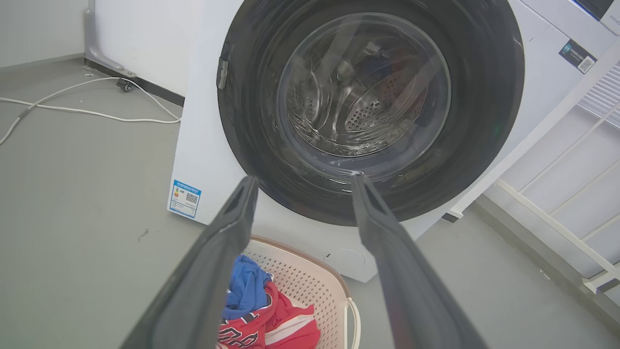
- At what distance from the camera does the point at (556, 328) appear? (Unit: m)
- 0.962m
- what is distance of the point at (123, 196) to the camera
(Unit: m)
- 0.641m
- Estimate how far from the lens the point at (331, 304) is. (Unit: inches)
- 21.4in
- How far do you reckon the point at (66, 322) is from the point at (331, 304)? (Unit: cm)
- 51.2cm
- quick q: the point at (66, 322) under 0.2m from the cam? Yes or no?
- no
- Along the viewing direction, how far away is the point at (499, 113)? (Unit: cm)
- 36.7cm
